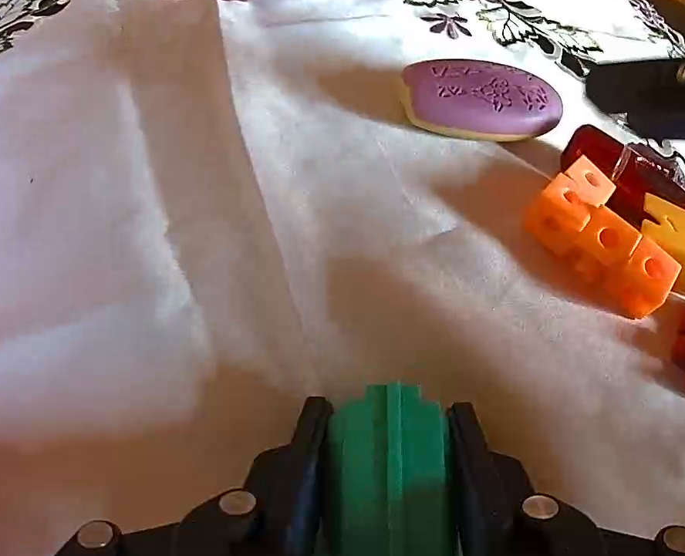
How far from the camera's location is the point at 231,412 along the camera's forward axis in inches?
4.69

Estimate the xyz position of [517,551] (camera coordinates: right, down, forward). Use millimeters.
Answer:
(28, 45, 65)

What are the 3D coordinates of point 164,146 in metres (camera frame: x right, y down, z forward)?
(-0.067, -0.049, 0.164)

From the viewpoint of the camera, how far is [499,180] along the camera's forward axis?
0.182m

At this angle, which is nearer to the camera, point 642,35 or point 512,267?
point 512,267

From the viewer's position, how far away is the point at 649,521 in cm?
11.3

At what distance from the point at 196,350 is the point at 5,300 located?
6.9 cm

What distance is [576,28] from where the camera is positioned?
274mm

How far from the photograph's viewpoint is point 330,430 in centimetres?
10.1

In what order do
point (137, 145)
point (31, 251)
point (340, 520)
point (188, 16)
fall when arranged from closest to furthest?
point (340, 520) < point (31, 251) < point (137, 145) < point (188, 16)

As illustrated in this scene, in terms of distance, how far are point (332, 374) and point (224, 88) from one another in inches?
5.09

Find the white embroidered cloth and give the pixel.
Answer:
(143,215)

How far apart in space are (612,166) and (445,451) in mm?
145

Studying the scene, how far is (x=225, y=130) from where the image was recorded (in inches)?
6.77

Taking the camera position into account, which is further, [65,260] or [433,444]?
[65,260]

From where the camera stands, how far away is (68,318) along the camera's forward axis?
12.5cm

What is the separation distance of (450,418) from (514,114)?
0.132m

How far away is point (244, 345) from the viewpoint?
0.129 meters
